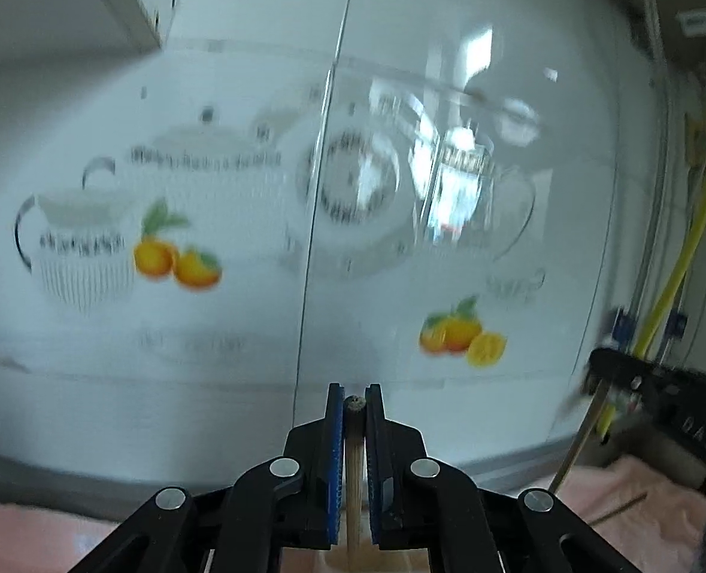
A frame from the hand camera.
Is the point at (x=303, y=375) further back in the scene than the point at (x=116, y=259)? (yes/no) Yes
From the camera, how far is the point at (x=333, y=33)? Roughly is fine. Reply in plain English. Somewhere near 9 inches.
Give me the depth of the point at (x=536, y=87). Roughly is fine. Reply in plain English. Its depth is about 11 inches.
Measured from the camera, is the point at (x=505, y=61) farther than the point at (x=518, y=363)? (yes/no) No
How far away from the viewer does the point at (x=473, y=404) sit? Roughly is fine. Reply in plain English. 14 inches, roughly.
